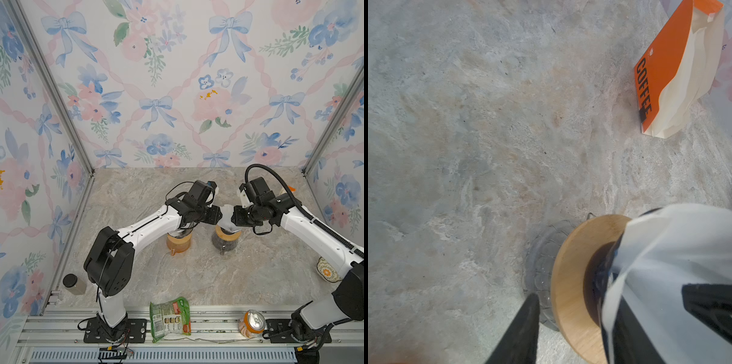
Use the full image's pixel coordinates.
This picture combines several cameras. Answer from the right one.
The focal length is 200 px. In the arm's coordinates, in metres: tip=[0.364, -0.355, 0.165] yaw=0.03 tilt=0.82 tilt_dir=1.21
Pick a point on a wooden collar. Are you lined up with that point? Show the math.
Wooden collar: pixel (571, 277)
Spot straight below the gripper: (522, 271)
Error right in the picture ≈ 0.017 m
Error up in the picture ≈ 0.004 m
Picture right, in the arm's axes = (cos(yaw), sin(yaw)) = (cos(0.03), sin(0.03)) = (1.000, 0.030)
Picture up, in the arm's axes = (-sin(yaw), cos(yaw)) = (-0.030, 1.000)
Move = error right × picture right + error up × picture up = 0.017 × (1.000, 0.030) + 0.004 × (-0.030, 1.000) = (0.017, 0.005) m
Target = tip + move = (0.364, -0.355) + (0.017, 0.005) = (0.381, -0.350) m
Distance to move = √(0.017² + 0.005²) = 0.018 m
Lined up (within 0.02 m)? 0.018 < 0.02, so yes
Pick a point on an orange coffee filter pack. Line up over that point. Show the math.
Orange coffee filter pack: pixel (660, 72)
Spot straight below the gripper: (522, 271)
Error right in the picture ≈ 0.181 m
Error up in the picture ≈ 0.263 m
Picture right, in the arm's axes = (cos(yaw), sin(yaw)) = (cos(0.03), sin(0.03)) = (1.000, 0.030)
Picture up, in the arm's axes = (-sin(yaw), cos(yaw)) = (-0.030, 1.000)
Move = error right × picture right + error up × picture up = 0.181 × (1.000, 0.030) + 0.263 × (-0.030, 1.000) = (0.173, 0.268) m
Target = tip + move = (0.364, -0.355) + (0.173, 0.268) = (0.537, -0.087) m
Distance to move = √(0.173² + 0.268²) = 0.319 m
Lined up before moving (within 0.02 m)? 0.319 ≥ 0.02, so no
